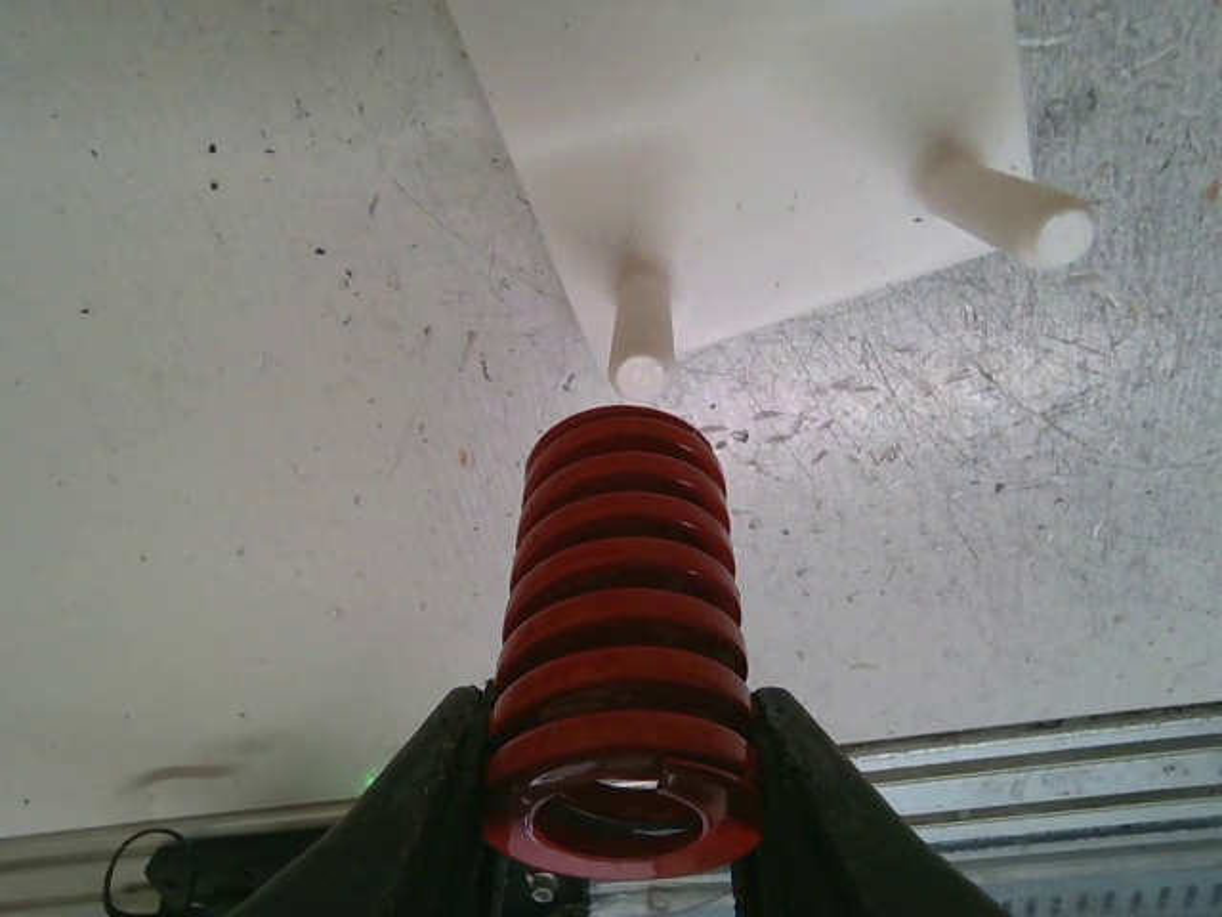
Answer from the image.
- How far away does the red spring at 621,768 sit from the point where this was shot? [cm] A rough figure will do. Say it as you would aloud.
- seven centimetres
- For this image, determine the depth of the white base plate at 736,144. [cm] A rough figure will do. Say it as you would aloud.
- eighteen centimetres
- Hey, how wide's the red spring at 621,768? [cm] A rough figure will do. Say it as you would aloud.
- three centimetres
